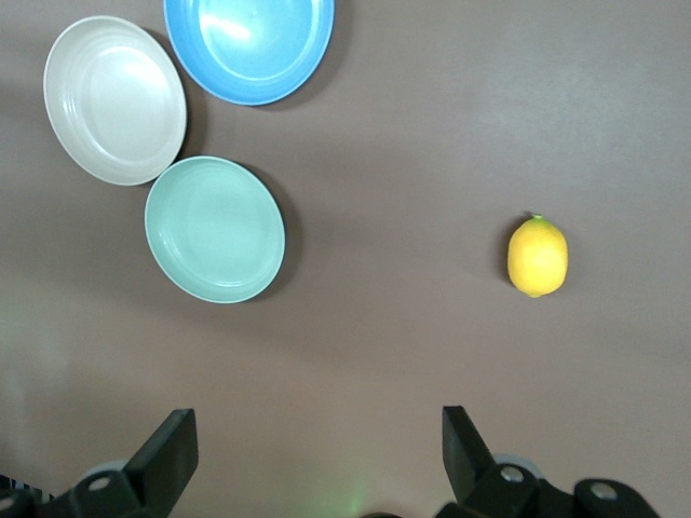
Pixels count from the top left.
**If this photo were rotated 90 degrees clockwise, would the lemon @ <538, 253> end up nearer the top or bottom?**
bottom

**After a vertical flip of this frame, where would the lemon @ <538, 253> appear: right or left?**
right

